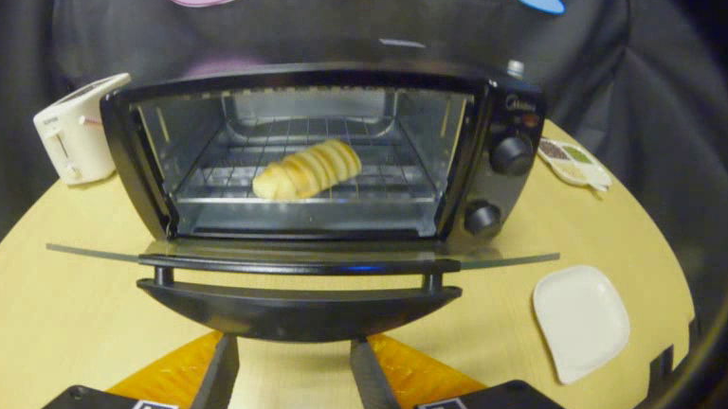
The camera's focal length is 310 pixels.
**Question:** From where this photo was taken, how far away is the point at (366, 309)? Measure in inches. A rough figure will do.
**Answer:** 4 inches

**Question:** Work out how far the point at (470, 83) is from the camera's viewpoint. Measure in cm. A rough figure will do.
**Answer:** 19 centimetres

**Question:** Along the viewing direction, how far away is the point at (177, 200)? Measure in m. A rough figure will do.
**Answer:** 0.26 metres

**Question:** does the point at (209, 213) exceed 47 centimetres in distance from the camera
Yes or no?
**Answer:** no

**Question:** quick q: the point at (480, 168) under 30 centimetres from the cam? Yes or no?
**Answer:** yes

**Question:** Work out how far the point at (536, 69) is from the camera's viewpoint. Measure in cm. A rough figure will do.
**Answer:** 64 centimetres

